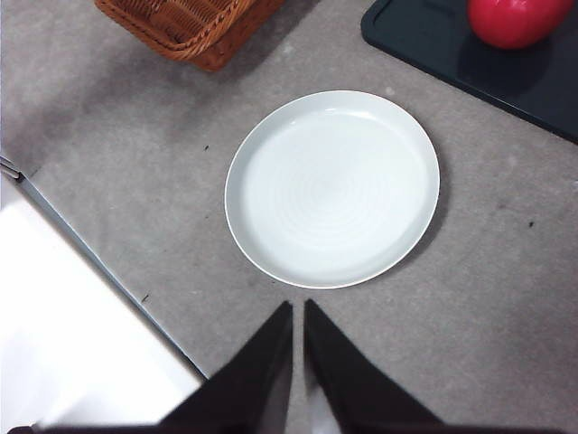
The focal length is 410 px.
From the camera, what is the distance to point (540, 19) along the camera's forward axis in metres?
0.32

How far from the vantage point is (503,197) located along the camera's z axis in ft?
1.06

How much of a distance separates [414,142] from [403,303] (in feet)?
0.45

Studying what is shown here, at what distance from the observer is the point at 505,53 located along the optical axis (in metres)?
0.36

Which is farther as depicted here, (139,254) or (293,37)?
(293,37)

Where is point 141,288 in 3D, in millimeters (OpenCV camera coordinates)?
(-144, 68, 380)

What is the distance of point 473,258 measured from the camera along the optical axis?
31.4 centimetres

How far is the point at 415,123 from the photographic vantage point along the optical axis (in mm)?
348

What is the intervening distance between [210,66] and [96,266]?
0.782ft

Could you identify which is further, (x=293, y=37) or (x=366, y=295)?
(x=293, y=37)

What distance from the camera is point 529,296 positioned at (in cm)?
29.5

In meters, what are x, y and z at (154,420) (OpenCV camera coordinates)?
(-0.115, 0.168, 0.335)

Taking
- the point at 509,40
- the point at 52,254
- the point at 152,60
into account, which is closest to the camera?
the point at 509,40

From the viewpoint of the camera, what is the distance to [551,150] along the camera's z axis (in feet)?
1.07

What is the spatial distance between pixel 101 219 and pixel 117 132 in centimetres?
10.3

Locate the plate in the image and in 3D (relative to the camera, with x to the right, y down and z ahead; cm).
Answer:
(332,188), at (3.3, -2.4, 36.2)

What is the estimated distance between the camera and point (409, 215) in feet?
1.09

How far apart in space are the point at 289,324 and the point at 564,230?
283mm
